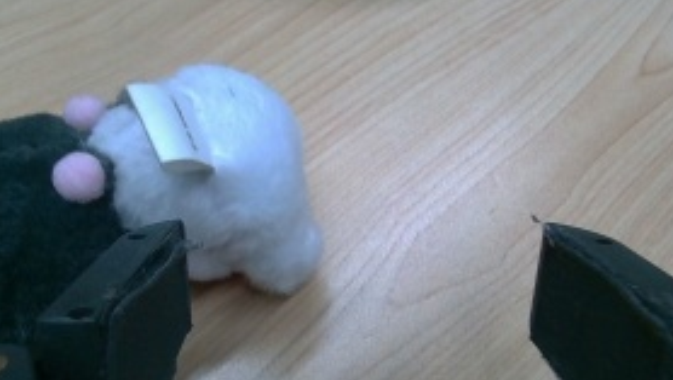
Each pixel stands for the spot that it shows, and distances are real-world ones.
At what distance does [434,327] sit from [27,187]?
0.102 meters

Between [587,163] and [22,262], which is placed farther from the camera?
[587,163]

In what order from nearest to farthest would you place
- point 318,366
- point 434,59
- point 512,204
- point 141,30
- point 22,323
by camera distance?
point 22,323 < point 318,366 < point 512,204 < point 434,59 < point 141,30

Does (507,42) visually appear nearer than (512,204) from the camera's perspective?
No

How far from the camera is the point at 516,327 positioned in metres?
0.136

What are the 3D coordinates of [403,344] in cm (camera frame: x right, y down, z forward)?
(1.7, 4.0, 13.4)

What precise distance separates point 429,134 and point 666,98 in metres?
0.081

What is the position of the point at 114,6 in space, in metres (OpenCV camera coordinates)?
(-0.101, -0.083, 0.240)

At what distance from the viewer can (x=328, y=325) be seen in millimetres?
138

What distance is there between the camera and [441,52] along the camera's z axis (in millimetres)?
206

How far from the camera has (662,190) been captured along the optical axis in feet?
0.527

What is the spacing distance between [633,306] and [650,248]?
8.9 centimetres

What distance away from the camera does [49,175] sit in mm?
112

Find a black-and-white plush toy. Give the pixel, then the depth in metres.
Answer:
(42, 214), 0.108 metres

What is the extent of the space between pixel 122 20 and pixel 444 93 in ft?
0.474

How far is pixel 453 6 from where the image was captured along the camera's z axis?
8.84 inches

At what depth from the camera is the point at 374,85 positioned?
196 millimetres

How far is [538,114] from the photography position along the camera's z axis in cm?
18.3
